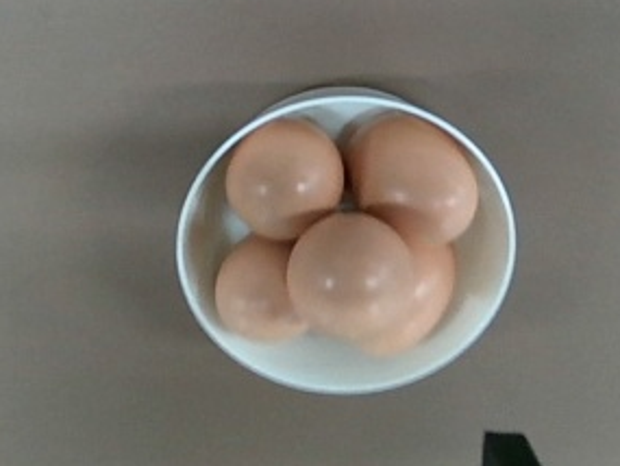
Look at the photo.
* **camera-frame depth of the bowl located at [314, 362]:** 32.6 cm
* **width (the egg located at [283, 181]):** 4.1 cm
